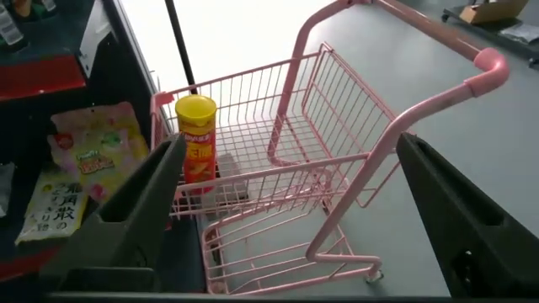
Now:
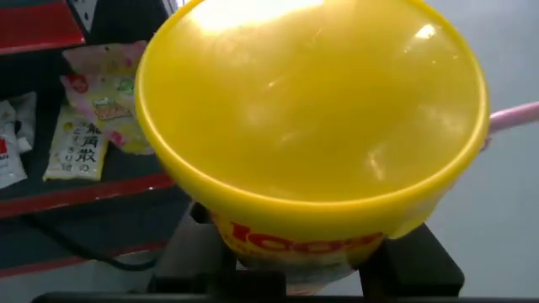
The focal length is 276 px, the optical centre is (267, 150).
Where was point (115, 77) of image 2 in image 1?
[100, 131]
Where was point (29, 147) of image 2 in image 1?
[4, 214]
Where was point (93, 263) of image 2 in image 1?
out of view
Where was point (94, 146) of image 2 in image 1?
[73, 203]
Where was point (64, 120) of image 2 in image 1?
[43, 183]
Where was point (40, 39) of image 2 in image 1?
[48, 85]
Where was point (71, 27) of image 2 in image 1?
[74, 73]
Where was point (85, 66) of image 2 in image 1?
[70, 128]
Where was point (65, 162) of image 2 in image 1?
[41, 222]
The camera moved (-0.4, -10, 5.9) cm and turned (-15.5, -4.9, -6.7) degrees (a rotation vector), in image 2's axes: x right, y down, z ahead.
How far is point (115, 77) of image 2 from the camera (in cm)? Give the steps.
Match in image 1: (100, 131)
Lens distortion: small
Without the rotation = (100, 131) rotated by (15.5, 4.9, 6.7) degrees = (129, 37)
Disparity in y = 37 - 77 = -40 px
Pixels from centre = 37 - 150 = -113 px
Depth = (focal length · move down - pixels from centre · move ahead) / disparity = (276 · (-10) - (-113) · 5.9) / (-40) = (-2760 - (-666.7)) / (-40) = -2093.3 / (-40) = 52.3 cm
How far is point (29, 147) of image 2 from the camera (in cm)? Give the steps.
Match in image 1: (4, 214)
Lens distortion: small
Without the rotation = (4, 214) rotated by (15.5, 4.9, 6.7) degrees = (47, 109)
Disparity in y = 109 - 147 = -38 px
Pixels from centre = 109 - 150 = -41 px
Depth = (focal length · move down - pixels from centre · move ahead) / disparity = (276 · (-10) - (-41) · 5.9) / (-38) = (-2760 - (-241.9)) / (-38) = -2518.1 / (-38) = 66.3 cm
